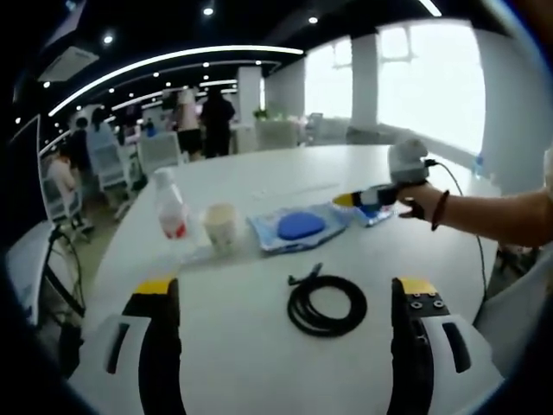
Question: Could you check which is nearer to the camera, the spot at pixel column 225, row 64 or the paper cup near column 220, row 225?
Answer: paper cup near column 220, row 225

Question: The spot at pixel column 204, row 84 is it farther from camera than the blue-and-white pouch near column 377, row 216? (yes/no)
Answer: yes

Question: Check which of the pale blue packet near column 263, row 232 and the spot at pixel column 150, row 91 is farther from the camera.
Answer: spot at pixel column 150, row 91

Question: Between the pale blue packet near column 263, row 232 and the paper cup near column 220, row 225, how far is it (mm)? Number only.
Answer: 104

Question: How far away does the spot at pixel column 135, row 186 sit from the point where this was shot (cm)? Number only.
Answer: 194.2

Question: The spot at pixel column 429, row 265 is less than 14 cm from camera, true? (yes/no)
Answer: no

